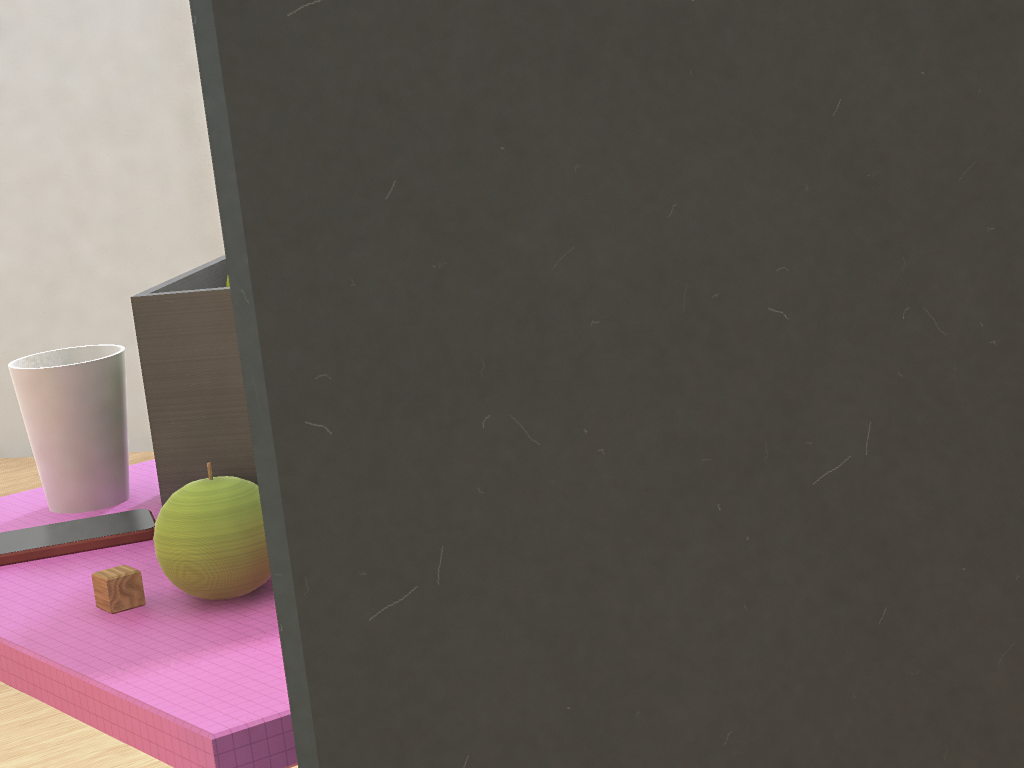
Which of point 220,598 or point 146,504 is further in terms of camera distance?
point 146,504

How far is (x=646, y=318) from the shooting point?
1.092 m

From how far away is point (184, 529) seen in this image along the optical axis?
1332 millimetres

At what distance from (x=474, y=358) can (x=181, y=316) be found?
47.0 centimetres

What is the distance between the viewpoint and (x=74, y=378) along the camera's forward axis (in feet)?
5.291

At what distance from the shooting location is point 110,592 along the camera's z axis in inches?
53.46

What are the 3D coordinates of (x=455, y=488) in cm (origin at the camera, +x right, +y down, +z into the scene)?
(-2.6, 4.8, 103.7)

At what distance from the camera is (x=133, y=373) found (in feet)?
18.426

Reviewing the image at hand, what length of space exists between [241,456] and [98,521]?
0.154 meters

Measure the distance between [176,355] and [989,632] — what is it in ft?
1.802

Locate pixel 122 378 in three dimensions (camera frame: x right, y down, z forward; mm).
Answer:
(-281, -4, 1645)

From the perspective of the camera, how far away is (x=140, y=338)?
4.831ft

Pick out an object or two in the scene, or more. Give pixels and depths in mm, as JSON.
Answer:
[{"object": "cube", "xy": [118, 589], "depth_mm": 1361}]

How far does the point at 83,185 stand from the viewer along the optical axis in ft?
18.199

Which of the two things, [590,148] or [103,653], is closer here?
[590,148]

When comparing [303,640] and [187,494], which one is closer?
[303,640]

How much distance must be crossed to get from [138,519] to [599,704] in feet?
1.827

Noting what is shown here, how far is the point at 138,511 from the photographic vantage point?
1586 millimetres
